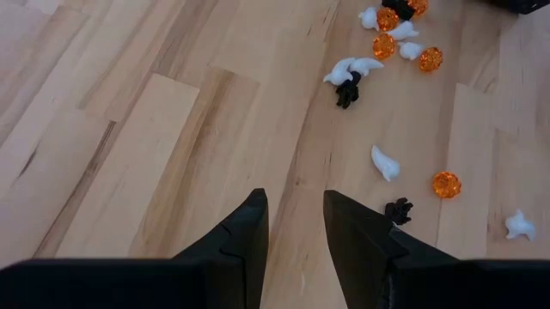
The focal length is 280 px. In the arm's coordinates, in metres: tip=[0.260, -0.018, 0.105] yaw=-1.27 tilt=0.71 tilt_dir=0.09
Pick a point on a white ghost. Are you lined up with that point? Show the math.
White ghost: at (387, 164)
Spot straight below the gripper: (265, 229)
Gap right in the image ≈ 0.102 m
Gap up in the image ≈ 0.054 m
Image right, in the arm's axes = (cos(yaw), sin(yaw)) = (cos(-1.27), sin(-1.27)) = (0.296, -0.955)
Image up, in the arm's axes = (-sin(yaw), cos(yaw)) = (0.955, 0.296)
Move = gap right * image right + gap up * image up = 0.102 * (0.296, -0.955) + 0.054 * (0.955, 0.296) = (0.082, -0.081) m
Target = tip + move = (0.260, -0.018) + (0.082, -0.081) = (0.342, -0.099) m
Length of the move = sqrt(0.082^2 + (-0.081)^2) = 0.115 m
Lined up (within 0.02 m)? 0.115 >= 0.02, so no
